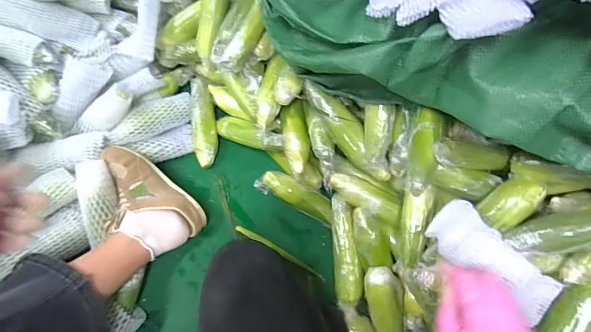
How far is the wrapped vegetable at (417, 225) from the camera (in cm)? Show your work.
Opposite edges: (422, 191), (414, 265)
Actual span: about 12.5 cm
Span in the image = sqrt((422 - 414)^2 + (265 - 191)^2) = 74 px
Focal length: about 360 px
Distance from the camera = focal length * actual span / span in the image = 360 * 12.5 / 74 = 60.8 cm
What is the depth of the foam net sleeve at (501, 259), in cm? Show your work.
Opposite edges: (437, 213), (547, 310)
Actual span: about 21.1 cm
Span in the image = sqrt((547 - 437)^2 + (310 - 213)^2) = 147 px
Distance from the camera = focal length * actual span / span in the image = 360 * 21.1 / 147 = 51.7 cm
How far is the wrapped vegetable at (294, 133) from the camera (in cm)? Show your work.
Opposite edges: (293, 101), (299, 175)
Actual span: about 15.0 cm
Span in the image = sqrt((299 - 293)^2 + (175 - 101)^2) = 74 px
Distance from the camera = focal length * actual span / span in the image = 360 * 15.0 / 74 = 73.0 cm
